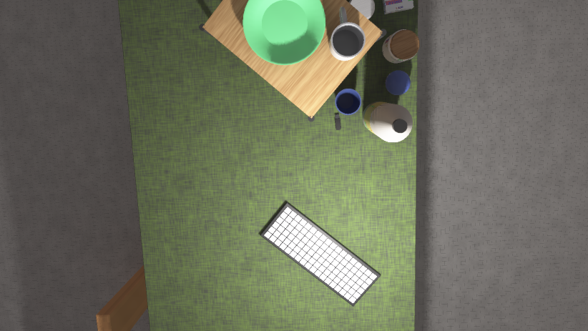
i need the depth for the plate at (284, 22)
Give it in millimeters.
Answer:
about 929 millimeters
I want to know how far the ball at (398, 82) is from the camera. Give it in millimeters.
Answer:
about 1145 millimeters
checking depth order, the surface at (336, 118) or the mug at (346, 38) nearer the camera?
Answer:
the mug at (346, 38)
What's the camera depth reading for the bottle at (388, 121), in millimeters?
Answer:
about 958 millimeters
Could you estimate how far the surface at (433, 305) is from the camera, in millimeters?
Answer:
about 2093 millimeters
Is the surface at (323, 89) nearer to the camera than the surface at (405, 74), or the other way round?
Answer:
the surface at (323, 89)
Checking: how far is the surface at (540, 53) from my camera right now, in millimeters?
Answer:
about 1875 millimeters
